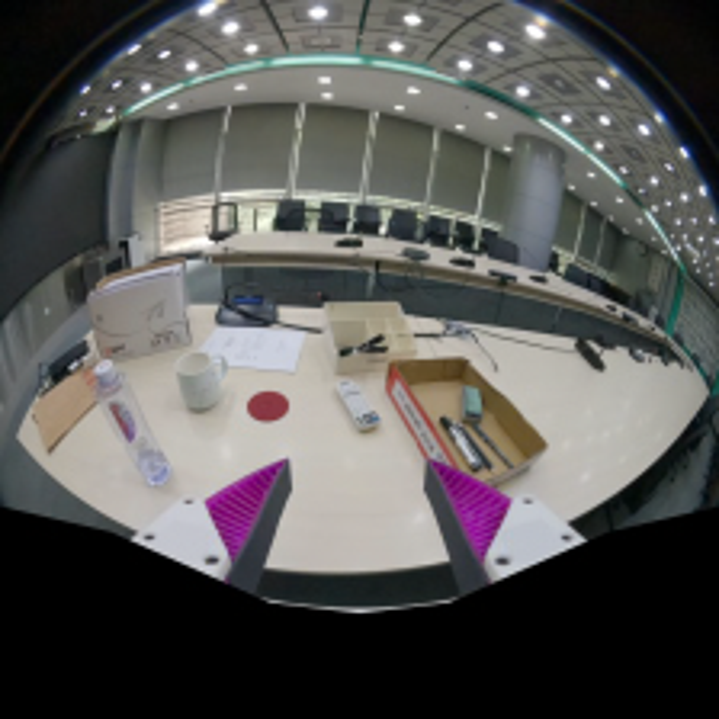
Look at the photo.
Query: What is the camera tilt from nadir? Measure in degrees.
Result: 57 degrees
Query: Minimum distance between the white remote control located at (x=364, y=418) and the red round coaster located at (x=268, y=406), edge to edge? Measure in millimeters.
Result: 107 millimeters
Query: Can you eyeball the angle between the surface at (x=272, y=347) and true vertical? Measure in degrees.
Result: 89 degrees
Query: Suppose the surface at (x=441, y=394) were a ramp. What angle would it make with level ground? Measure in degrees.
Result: 1 degree
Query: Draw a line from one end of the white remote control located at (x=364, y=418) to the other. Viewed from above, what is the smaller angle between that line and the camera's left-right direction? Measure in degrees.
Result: 66 degrees
